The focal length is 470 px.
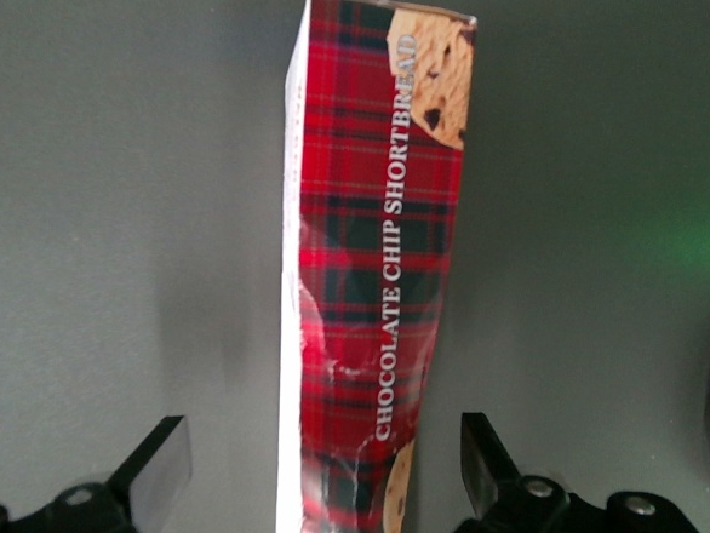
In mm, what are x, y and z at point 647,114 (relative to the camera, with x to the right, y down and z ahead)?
(139, -72, 221)

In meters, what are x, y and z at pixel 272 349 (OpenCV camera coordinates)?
(-0.034, 0.034, 0.194)

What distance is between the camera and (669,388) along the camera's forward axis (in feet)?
0.813

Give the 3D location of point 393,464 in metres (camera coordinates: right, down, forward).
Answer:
(0.011, 0.055, 0.131)

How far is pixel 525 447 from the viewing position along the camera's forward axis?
233 mm

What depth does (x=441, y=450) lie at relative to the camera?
8.73 inches

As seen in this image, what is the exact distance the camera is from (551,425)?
235mm

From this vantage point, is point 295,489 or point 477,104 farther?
point 477,104

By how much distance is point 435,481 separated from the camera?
0.223m

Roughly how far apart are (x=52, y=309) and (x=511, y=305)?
0.190 m

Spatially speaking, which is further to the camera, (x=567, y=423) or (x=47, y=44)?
(x=567, y=423)

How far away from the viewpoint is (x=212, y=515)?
19.8 centimetres

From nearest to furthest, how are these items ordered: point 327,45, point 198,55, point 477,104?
1. point 327,45
2. point 198,55
3. point 477,104

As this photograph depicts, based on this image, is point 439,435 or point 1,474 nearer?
point 1,474

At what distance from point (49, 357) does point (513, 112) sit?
0.692 feet

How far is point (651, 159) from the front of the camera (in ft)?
0.739

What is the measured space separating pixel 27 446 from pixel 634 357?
275 millimetres

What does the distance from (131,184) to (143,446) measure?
3.72 inches

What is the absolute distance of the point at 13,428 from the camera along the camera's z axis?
0.569 ft

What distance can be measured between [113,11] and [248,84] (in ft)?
0.166

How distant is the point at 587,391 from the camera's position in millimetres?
236

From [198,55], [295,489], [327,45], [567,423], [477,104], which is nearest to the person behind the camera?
[327,45]

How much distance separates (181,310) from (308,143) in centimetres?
10.0
